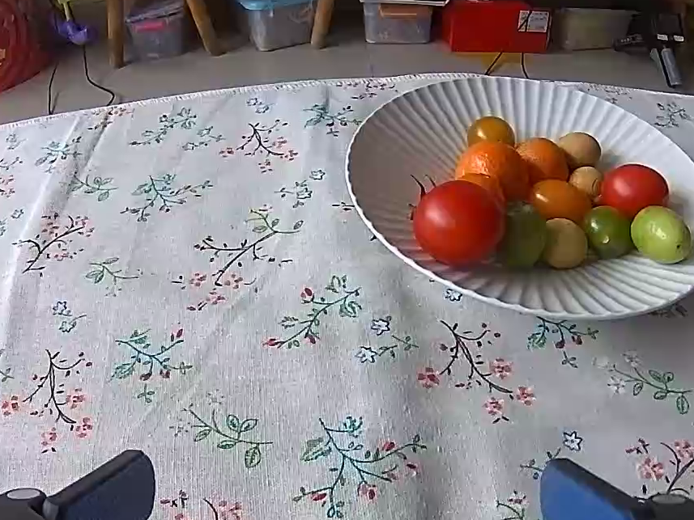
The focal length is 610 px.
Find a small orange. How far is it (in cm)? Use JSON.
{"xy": [498, 160], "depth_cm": 30.6}
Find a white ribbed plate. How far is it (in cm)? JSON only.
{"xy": [413, 134], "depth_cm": 35.1}
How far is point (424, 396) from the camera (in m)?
0.264
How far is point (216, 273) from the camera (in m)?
0.314
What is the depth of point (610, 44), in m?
1.234
